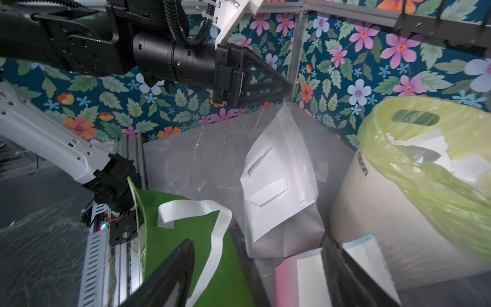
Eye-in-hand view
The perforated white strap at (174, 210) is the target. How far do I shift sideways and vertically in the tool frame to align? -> left: 0.109 m, down: 0.086 m
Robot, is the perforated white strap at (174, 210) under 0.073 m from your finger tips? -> no
